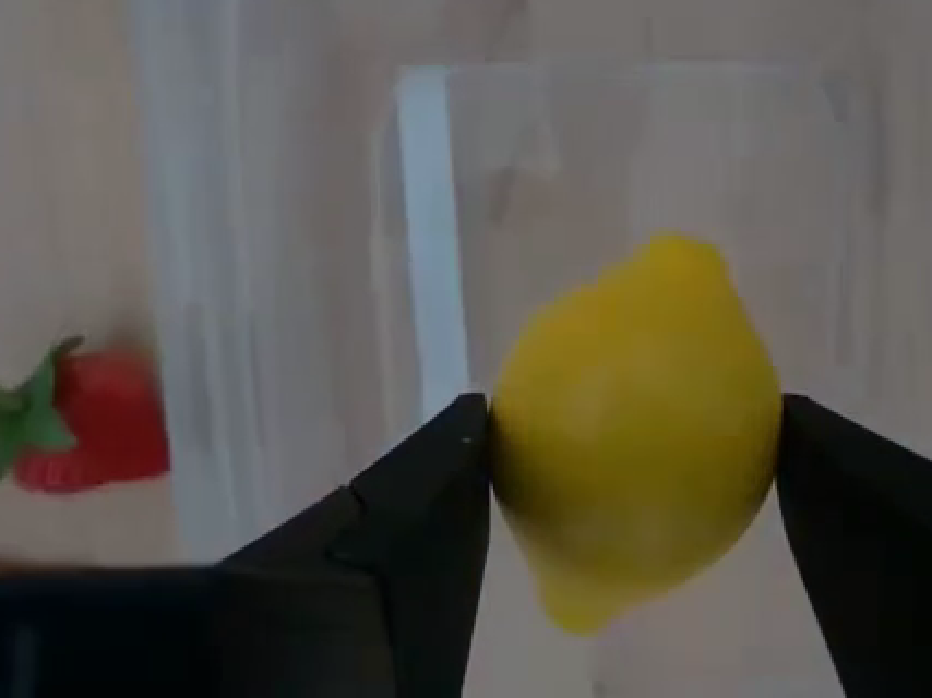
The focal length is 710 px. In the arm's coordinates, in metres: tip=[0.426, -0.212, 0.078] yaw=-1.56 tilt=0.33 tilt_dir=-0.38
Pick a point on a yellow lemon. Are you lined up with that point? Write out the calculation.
Yellow lemon: pixel (634, 432)
Where the gripper would land: (633, 435)
Error right in the image ≈ -0.004 m
Error up in the image ≈ 0.005 m
Image right, in the arm's axes = (cos(yaw), sin(yaw)) = (cos(-1.56), sin(-1.56)) = (0.011, -1.000)
Image up, in the arm's axes = (-sin(yaw), cos(yaw)) = (1.000, 0.011)
Move = error right · image right + error up · image up = -0.004 · (0.011, -1.000) + 0.005 · (1.000, 0.011) = (0.005, 0.004) m
New position = tip + move = (0.426, -0.212) + (0.005, 0.004) = (0.431, -0.208) m
Length of the move = √(0.005² + 0.004²) = 0.006 m
Lined up (within 0.02 m)? 0.006 < 0.02, so yes
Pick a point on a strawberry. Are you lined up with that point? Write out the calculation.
Strawberry: pixel (73, 419)
Where the gripper would land: (633, 435)
Error right in the image ≈ -0.108 m
Error up in the image ≈ -0.005 m (measured in the arm's xy plane; from this camera angle, the point appears above the landing spot)
Image right, in the arm's axes = (cos(yaw), sin(yaw)) = (cos(-1.56), sin(-1.56)) = (0.011, -1.000)
Image up, in the arm's axes = (-sin(yaw), cos(yaw)) = (1.000, 0.011)
Move = error right · image right + error up · image up = -0.108 · (0.011, -1.000) + (-0.005) · (1.000, 0.011) = (-0.006, 0.108) m
New position = tip + move = (0.426, -0.212) + (-0.006, 0.108) = (0.420, -0.104) m
Length of the move = √((-0.006)² + 0.108²) = 0.108 m
Lined up (within 0.02 m)? 0.108 ≥ 0.02, so no
